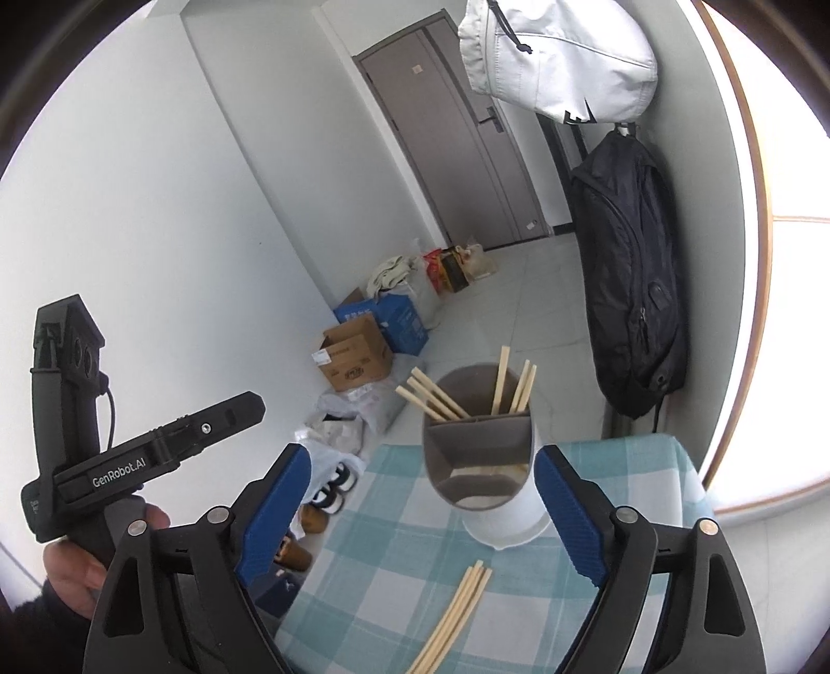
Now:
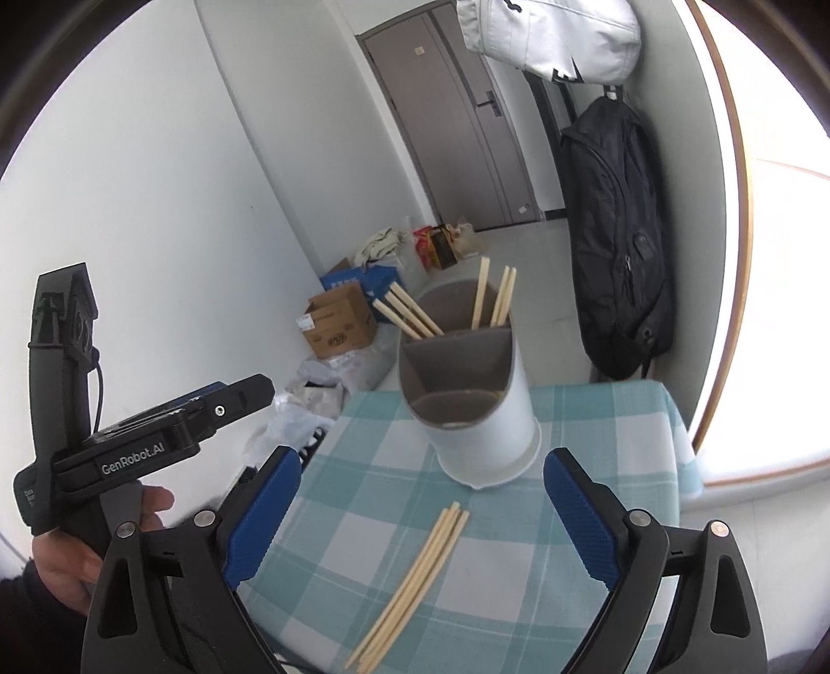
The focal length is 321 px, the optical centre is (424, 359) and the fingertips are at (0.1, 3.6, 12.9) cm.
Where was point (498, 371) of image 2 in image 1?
[520, 452]
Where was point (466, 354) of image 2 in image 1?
[488, 437]
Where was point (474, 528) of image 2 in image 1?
[497, 584]
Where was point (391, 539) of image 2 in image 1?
[422, 593]
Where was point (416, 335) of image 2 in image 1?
[439, 416]
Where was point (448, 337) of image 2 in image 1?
[470, 422]
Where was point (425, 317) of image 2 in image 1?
[446, 398]
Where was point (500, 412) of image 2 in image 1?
[521, 491]
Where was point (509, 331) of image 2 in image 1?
[529, 418]
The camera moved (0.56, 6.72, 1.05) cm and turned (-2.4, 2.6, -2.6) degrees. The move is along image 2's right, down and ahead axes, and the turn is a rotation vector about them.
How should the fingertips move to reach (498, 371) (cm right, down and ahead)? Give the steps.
Same point in image 1: (520, 452)
Lens distortion: too large to triangulate
Depth by eye ≈ 28.2 cm
Right of the camera = (x - centre x) × depth / focal length = (498 - 424) × 28.2 / 321 = 6.5 cm
Down from the camera = (y - centre y) × depth / focal length = (371 - 359) × 28.2 / 321 = 1.1 cm
From the fingertips = (right, down, depth) - fingertips = (6.5, 1.1, 28.2) - (0.1, 3.6, 12.9) = (6.4, -2.5, 15.3) cm
Between the fingers? no
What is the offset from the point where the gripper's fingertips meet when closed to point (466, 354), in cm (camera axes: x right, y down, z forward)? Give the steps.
Same point in image 1: (488, 437)
Lens distortion: small
Corrected for the turn = (488, 437) rotated by (2.4, -2.6, 2.6) degrees = (469, 425)
Shift in y = 425 - 354 = 71 px
Pixels from centre = 425 - 359 = 66 px
Depth = (focal length × move down - pixels from centre × move ahead) / shift = (321 × 6.72 - 66 × 1.05) / 71 = (2157.12 - 69.3) / 71 = 2087.82 / 71 = 29.4 cm
Right of the camera = (x - centre x) × depth / focal length = (466 - 424) × 29.4 / 321 = 3.8 cm
Down from the camera = (y - centre y) × depth / focal length = (354 - 359) × 29.4 / 321 = -0.5 cm
From the fingertips = (right, down, depth) - fingertips = (3.8, -0.5, 29.4) - (0.1, 3.6, 12.9) = (3.7, -4.1, 16.5) cm
Between the fingers? no
